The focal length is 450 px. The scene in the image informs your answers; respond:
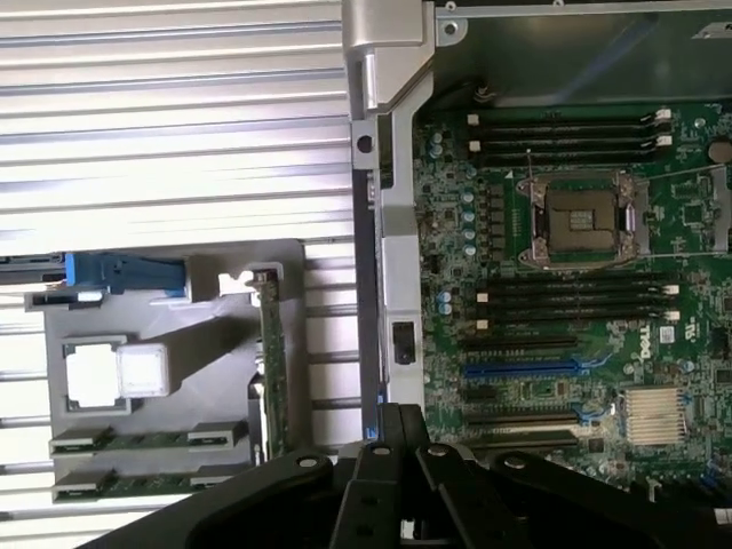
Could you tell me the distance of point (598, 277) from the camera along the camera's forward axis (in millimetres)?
354

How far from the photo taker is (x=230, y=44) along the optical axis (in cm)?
37.3

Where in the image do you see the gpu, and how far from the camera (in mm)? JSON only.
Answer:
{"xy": [271, 366], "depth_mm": 309}

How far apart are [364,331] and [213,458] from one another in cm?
16.3

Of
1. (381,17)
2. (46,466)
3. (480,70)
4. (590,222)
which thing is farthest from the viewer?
(46,466)

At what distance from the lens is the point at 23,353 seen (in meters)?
0.377

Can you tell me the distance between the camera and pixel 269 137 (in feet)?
1.233

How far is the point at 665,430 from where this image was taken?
354mm

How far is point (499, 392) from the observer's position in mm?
358

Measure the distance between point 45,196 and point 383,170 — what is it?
0.322 metres

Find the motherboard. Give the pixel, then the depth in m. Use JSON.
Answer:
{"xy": [549, 342], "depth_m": 0.353}

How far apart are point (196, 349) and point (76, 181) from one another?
20.9 cm

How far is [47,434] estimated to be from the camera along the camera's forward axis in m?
0.378

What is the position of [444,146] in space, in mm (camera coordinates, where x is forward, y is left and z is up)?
(355, -62, 105)

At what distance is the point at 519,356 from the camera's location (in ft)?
1.172

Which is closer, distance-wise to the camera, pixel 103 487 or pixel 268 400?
pixel 268 400

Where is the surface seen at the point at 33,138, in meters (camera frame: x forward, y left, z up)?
(0.377, 0.281, 0.119)

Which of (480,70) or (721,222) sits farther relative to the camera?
(721,222)

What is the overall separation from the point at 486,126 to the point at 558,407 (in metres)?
0.230
